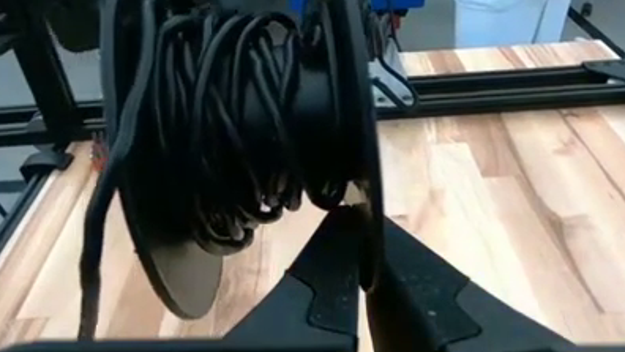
Prompt: the depth at the black spool @ column 239, row 109?
Response: Roughly 10.0 centimeters.

Prompt: Estimate the camera's range to the point at column 332, row 232.
Response: Maybe 9.2 centimeters.

Prompt: Can you tell me which is farther away, the point at column 431, row 267 or the point at column 41, row 169?
Response: The point at column 41, row 169 is more distant.

Prompt: I need to know which is nearer the camera, the point at column 444, row 97 or the point at column 311, row 112.
Response: The point at column 311, row 112 is in front.

Prompt: At what distance from the camera does the point at column 520, row 322 appear?
Response: That's 6.4 centimeters.

